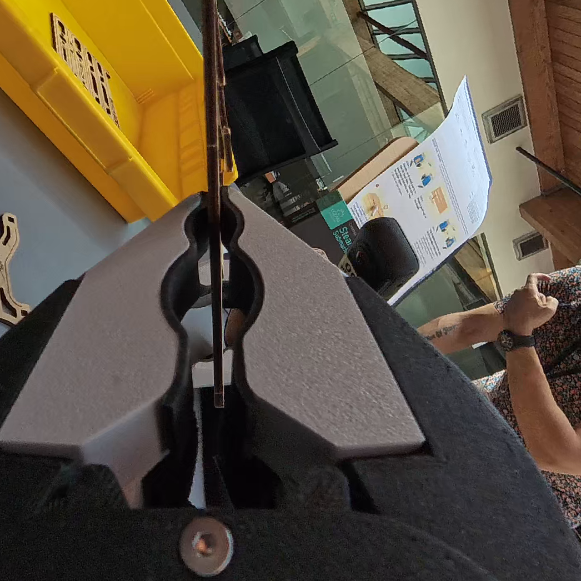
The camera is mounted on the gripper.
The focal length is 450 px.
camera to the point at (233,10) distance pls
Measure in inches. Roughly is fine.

149in.

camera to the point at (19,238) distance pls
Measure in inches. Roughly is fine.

9in.

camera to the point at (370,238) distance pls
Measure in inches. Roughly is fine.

12in.

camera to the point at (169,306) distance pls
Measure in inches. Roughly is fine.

3in.

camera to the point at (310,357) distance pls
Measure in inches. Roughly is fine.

3in.

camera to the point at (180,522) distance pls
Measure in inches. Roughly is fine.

2in.

